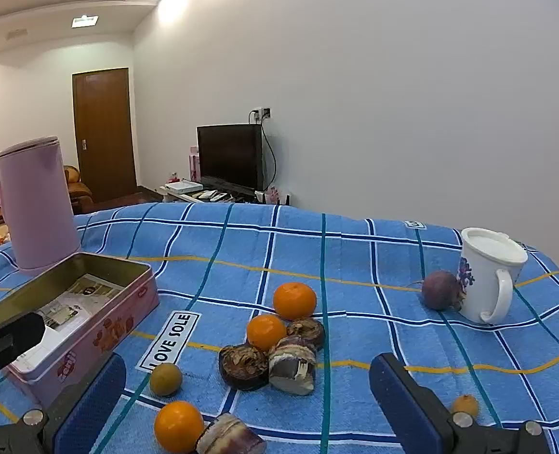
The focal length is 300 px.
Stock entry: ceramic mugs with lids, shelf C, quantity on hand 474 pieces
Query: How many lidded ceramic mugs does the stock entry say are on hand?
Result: 474 pieces
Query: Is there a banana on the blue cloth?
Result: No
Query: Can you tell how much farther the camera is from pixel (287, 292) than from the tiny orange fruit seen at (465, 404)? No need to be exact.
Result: ~14 centimeters
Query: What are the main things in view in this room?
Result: Oranges, dark cut pieces, small round fruits, a purple fruit, a mug, a pink box, a pink container, a TV and a door
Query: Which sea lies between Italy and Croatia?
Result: The Adriatic Sea lies between Italy and Croatia.
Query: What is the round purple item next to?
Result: The white lidded mug
